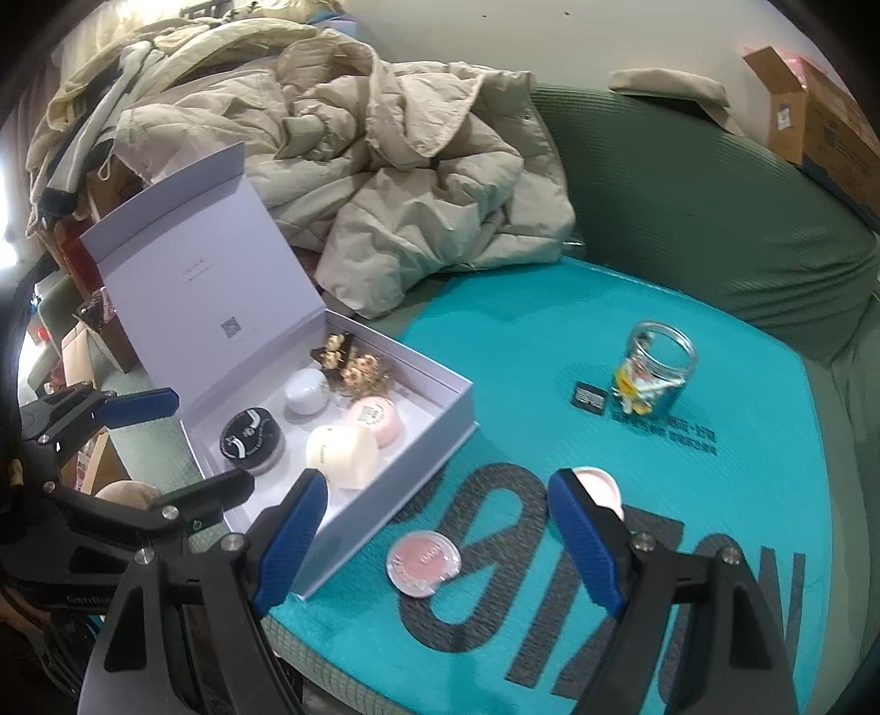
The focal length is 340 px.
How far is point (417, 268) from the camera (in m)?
0.44
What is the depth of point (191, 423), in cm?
29.7
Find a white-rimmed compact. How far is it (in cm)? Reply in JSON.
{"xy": [603, 484], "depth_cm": 24.9}
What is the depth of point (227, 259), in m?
0.31
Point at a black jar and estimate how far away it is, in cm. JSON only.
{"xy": [250, 434], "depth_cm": 29.1}
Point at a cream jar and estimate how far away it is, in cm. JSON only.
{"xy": [344, 454], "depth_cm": 24.4}
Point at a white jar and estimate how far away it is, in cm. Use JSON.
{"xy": [305, 391], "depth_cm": 32.0}
